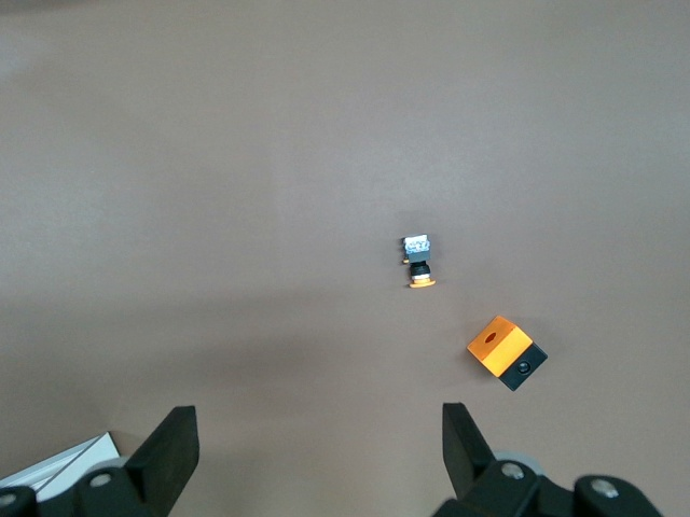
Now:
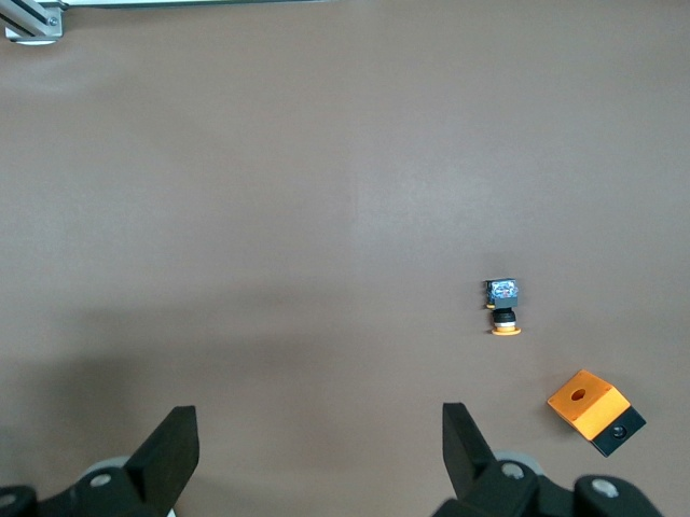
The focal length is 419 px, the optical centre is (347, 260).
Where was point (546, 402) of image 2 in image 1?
[466, 348]
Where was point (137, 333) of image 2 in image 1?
[79, 308]
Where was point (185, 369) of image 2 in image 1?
[128, 339]
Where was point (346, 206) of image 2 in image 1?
[266, 175]
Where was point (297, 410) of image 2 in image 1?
[234, 371]
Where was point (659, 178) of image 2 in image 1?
[557, 132]
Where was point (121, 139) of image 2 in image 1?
[47, 124]
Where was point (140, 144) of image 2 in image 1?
[66, 128]
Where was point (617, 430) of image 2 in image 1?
[522, 366]
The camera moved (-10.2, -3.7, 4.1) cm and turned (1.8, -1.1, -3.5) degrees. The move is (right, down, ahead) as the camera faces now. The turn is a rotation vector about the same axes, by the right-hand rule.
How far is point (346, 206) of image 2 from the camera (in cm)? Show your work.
In image 1: (266, 175)
Lens distortion: small
With the camera's turn undone = (266, 175) rotated by (-1.8, 1.1, 3.5) degrees = (280, 184)
Shift in x = 280 - 346 = -66 px
Pixels from centre = 280 - 347 = -67 px
Depth = (focal length · move right - pixels from centre · move ahead) / shift = (419 · (-10.2) - (-67) · 4.1) / (-66) = (-4273.8 - (-274.7)) / (-66) = -3999.1 / (-66) = 60.6 cm
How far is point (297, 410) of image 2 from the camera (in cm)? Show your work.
In image 1: (234, 371)
Lens distortion: small
With the camera's turn undone = (234, 371) rotated by (-1.8, 1.1, 3.5) degrees = (235, 378)
Shift in x = 235 - 297 = -62 px
Pixels from centre = 235 - 347 = -112 px
Depth = (focal length · move right - pixels from centre · move ahead) / shift = (419 · (-10.2) - (-112) · 4.1) / (-62) = (-4273.8 - (-459.2)) / (-62) = -3814.6 / (-62) = 61.5 cm
